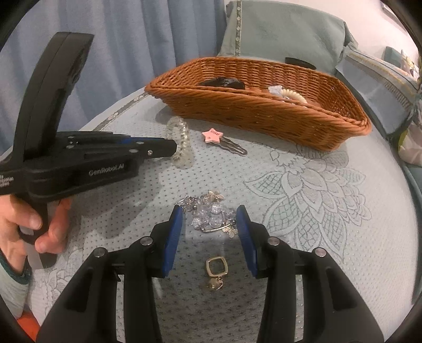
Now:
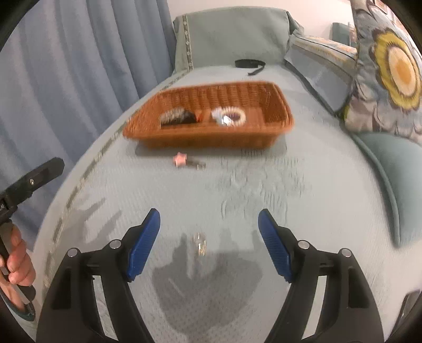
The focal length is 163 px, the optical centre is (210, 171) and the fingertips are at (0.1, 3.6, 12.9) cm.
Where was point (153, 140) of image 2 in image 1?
[182, 101]
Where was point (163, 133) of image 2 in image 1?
[199, 91]
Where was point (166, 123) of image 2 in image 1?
[205, 85]
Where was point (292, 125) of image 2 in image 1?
[369, 128]
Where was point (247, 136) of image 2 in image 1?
[315, 125]
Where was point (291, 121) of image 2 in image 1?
[368, 123]
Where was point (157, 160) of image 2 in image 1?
[182, 131]
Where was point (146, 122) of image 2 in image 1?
[179, 82]
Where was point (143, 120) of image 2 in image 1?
[176, 80]
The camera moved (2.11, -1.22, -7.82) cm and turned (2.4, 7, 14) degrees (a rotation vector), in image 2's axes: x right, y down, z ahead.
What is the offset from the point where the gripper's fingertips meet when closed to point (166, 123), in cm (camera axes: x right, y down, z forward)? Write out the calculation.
Same point in image 1: (205, 85)
Lens distortion: too large to triangulate
Estimated depth: about 26.7 cm
Right of the camera: about -7.6 cm
Down from the camera: about -8.4 cm
Offset = (right, down, depth) - fingertips = (-7.6, -8.4, 26.7) - (0.1, 3.6, 12.9) = (-7.7, -12.0, 13.8) cm
Would closing now pinch that exact spot? no
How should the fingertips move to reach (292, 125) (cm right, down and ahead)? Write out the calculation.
Same point in image 1: (369, 128)
Lens distortion: too large to triangulate
Estimated depth: about 19.6 cm
Right of the camera: about 11.2 cm
Down from the camera: about -6.2 cm
Offset = (right, down, depth) - fingertips = (11.2, -6.2, 19.6) - (0.1, 3.6, 12.9) = (11.1, -9.8, 6.7) cm
Would closing now pinch that exact spot? no
